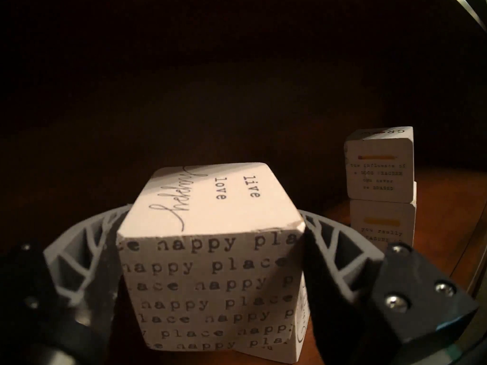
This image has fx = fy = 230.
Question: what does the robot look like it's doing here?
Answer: It looks like the gripper is picking up or stacking a white block with printed text.

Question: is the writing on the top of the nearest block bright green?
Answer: No, it's dark grey or black.

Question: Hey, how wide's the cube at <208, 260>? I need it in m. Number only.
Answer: 0.070

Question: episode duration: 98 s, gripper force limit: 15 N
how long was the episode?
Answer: The episode lasted 98 s.

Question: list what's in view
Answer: White blocks with printed words, a gripper with grey ribbed fingers and black mounts, and a brown surface with a dark background.

